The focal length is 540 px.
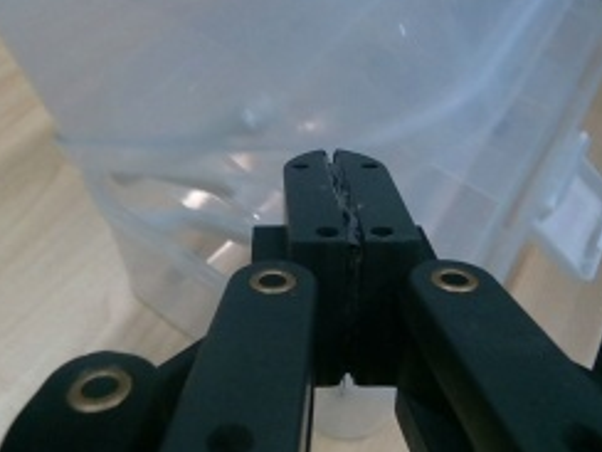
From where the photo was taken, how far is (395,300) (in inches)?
3.47

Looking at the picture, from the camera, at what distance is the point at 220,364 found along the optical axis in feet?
0.204

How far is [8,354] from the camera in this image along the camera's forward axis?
0.951ft

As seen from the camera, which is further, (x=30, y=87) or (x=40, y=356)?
(x=30, y=87)

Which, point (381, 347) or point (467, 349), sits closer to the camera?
point (467, 349)

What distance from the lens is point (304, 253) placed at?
8.7 cm

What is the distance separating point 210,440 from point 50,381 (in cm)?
2.2

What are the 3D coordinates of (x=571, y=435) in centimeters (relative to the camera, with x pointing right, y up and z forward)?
(2.6, -2.0, 5.3)

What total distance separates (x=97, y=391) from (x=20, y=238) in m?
0.307

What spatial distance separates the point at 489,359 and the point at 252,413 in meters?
0.028

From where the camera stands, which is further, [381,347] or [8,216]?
[8,216]

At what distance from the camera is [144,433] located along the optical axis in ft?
0.185

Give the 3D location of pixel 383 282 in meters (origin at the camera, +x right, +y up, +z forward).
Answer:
(0.013, -0.009, 0.088)

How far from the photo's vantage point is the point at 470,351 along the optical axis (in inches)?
2.51

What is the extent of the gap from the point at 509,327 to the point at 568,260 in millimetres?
235

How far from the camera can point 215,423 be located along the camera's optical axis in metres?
0.054

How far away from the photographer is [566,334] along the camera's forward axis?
0.331m

